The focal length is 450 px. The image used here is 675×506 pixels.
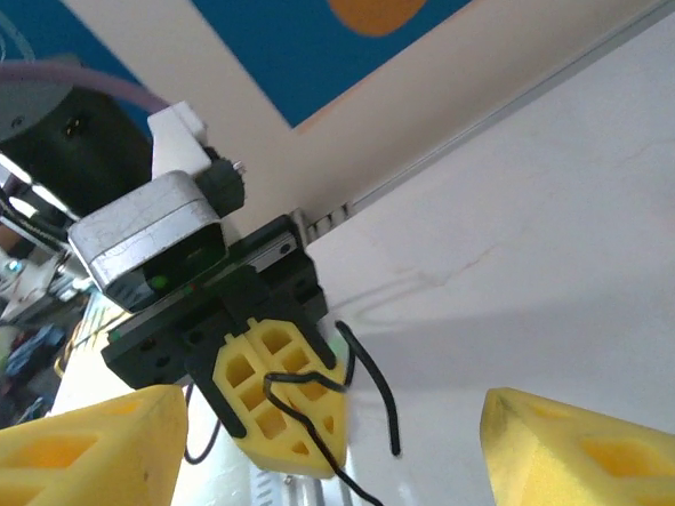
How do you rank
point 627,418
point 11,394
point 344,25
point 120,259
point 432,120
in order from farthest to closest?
1. point 11,394
2. point 432,120
3. point 344,25
4. point 627,418
5. point 120,259

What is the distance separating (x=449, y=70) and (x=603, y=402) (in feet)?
1.670

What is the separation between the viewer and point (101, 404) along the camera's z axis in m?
0.079

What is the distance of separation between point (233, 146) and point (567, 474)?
68.1cm

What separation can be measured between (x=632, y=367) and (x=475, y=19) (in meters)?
0.506

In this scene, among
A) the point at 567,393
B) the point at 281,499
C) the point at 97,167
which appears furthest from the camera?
the point at 281,499

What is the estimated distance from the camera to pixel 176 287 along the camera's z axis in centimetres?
18.7

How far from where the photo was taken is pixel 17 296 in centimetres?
116.7

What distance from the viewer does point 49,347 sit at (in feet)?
9.523

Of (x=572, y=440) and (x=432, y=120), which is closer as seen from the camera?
(x=572, y=440)

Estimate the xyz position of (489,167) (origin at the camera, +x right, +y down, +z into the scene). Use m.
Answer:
(0.198, -0.112, 0.588)

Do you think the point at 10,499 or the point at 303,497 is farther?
the point at 303,497

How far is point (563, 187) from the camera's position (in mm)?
503

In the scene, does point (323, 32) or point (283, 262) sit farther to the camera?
point (323, 32)

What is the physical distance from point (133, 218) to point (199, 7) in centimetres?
53.4

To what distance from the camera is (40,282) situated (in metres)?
1.176

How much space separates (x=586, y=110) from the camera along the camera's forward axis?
0.553 metres

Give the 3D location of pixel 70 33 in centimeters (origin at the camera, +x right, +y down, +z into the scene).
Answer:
(-33.8, -27.7, 55.0)

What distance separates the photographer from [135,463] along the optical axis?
0.072 m

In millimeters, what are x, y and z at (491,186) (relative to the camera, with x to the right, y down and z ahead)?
(193, -83, 565)

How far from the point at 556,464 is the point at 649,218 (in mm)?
453

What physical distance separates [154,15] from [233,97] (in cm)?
14.1

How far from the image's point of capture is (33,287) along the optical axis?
1167mm
